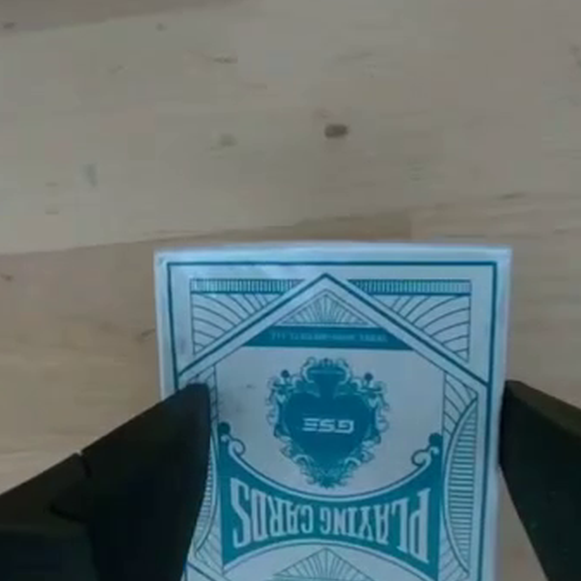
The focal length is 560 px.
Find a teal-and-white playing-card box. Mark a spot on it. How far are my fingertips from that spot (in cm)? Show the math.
Where the fingertips would meet: pixel (349, 403), depth ≈ 10.9 cm
Teal-and-white playing-card box: pixel (340, 338), depth ≈ 9.6 cm
Ahead = object depth − fingertip depth = 9.6 − 10.9 = -1.3 cm
Right of the fingertips ≈ -0.3 cm
Down from the fingertips ≈ -1.3 cm
Straight-line distance = √(ahead² + right² + down²) = √((-1.3)² + (-0.3)² + (-1.3)²) = 1.9 cm
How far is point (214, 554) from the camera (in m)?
0.105
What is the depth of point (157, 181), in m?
0.123
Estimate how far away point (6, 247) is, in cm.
13.0
